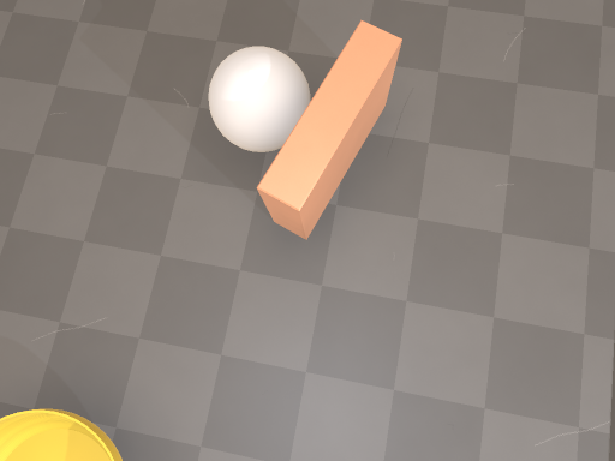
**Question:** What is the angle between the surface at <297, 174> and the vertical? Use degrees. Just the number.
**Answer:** 90

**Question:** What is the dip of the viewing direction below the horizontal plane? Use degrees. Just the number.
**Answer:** 77

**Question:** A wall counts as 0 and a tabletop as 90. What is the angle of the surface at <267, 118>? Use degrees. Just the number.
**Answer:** 41

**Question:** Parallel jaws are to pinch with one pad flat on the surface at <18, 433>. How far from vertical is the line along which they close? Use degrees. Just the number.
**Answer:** 42

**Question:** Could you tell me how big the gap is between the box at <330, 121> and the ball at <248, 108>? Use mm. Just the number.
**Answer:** 10

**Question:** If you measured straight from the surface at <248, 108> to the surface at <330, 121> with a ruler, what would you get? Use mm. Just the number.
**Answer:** 55

